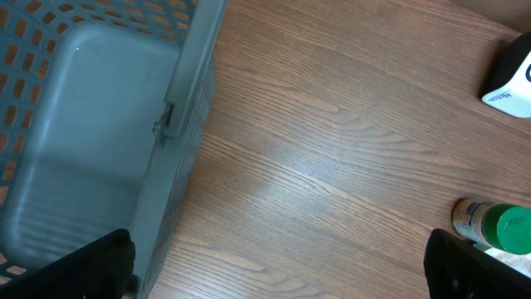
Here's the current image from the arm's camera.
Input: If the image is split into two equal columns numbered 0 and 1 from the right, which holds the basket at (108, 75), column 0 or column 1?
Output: Column 1
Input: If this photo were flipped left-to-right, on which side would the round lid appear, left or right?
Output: Left
